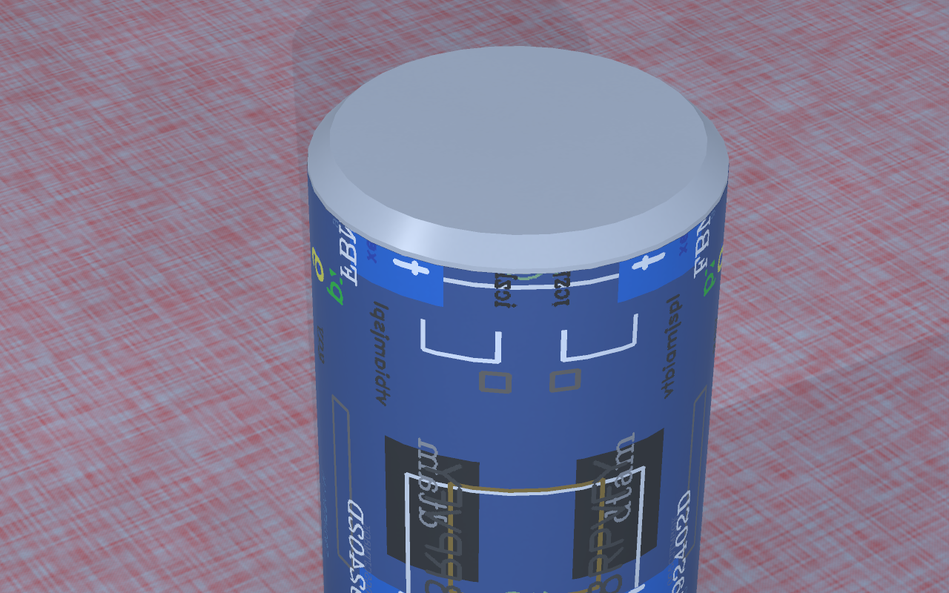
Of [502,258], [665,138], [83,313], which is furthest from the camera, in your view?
[83,313]

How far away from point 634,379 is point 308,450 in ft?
0.432

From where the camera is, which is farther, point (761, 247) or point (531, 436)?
point (761, 247)

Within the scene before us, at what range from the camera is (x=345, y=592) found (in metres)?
0.441

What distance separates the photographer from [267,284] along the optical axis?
1.861ft

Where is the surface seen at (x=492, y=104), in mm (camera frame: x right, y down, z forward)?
(3, -34, 417)

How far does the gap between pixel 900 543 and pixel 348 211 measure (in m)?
0.160

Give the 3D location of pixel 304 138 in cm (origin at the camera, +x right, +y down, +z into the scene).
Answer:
(-4.6, -4.2, 62.6)

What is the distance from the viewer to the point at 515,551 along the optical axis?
0.413 metres

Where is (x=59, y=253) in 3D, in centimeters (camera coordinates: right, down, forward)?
(-10.3, -1.1, 57.8)

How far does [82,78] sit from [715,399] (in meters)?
0.223

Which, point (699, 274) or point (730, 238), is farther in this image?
point (730, 238)

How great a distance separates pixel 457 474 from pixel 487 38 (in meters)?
0.290

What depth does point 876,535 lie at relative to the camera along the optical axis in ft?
1.606

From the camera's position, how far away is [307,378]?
1.755 feet

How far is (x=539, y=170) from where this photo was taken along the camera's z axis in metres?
0.398

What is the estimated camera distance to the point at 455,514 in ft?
1.346

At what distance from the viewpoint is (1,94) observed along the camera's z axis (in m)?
0.645

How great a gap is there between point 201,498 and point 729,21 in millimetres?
260

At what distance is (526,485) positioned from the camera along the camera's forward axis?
40.5 cm

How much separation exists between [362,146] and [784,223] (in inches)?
8.33

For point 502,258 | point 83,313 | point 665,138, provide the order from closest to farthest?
1. point 502,258
2. point 665,138
3. point 83,313

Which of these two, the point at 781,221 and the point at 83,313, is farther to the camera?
the point at 781,221
